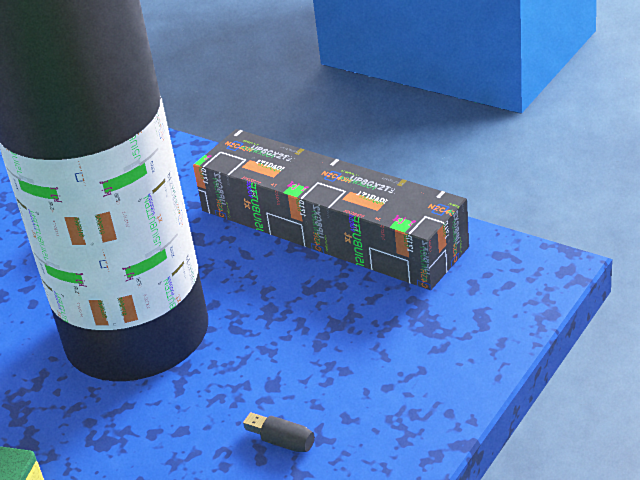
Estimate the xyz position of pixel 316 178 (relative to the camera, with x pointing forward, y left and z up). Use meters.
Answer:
(0.801, 0.002, 0.039)

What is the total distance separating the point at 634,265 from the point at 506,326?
1082 millimetres

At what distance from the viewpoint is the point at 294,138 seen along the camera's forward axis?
6.909 ft

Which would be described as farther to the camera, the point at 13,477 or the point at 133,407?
the point at 133,407

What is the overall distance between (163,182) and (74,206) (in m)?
0.05

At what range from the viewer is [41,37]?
59.4 centimetres

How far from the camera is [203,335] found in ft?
2.47

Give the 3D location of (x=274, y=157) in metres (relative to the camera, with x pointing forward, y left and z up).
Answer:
(0.824, 0.029, 0.053)

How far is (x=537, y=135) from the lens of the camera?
6.682ft

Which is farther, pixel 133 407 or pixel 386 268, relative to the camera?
pixel 386 268

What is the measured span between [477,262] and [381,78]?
146.4 centimetres

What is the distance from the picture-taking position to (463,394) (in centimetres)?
69.5

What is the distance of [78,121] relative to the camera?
2.048 feet

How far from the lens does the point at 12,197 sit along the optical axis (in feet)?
2.92

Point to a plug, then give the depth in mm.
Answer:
(280,432), 671 mm

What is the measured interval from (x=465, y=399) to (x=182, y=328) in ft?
0.54

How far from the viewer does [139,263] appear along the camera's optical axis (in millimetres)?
685

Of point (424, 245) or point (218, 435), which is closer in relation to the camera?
point (218, 435)
